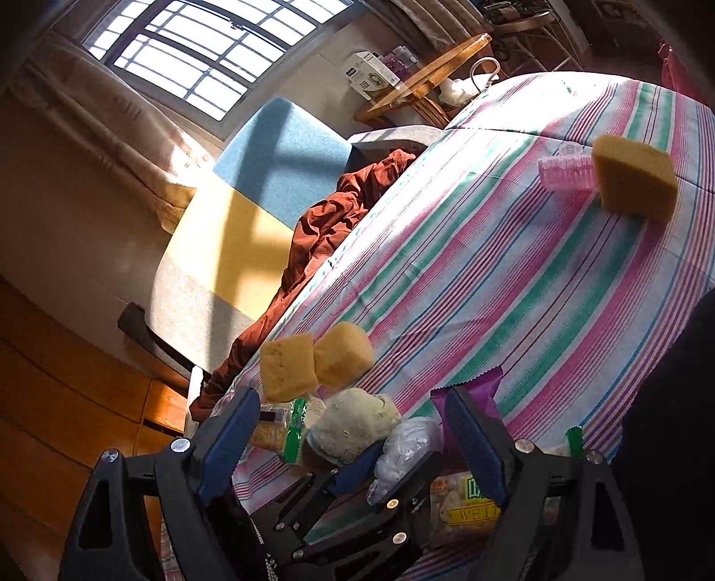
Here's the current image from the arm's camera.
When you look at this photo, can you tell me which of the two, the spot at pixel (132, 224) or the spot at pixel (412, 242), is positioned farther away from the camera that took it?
The spot at pixel (132, 224)
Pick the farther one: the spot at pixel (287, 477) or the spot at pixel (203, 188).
The spot at pixel (203, 188)
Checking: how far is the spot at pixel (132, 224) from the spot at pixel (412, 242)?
128.5 centimeters
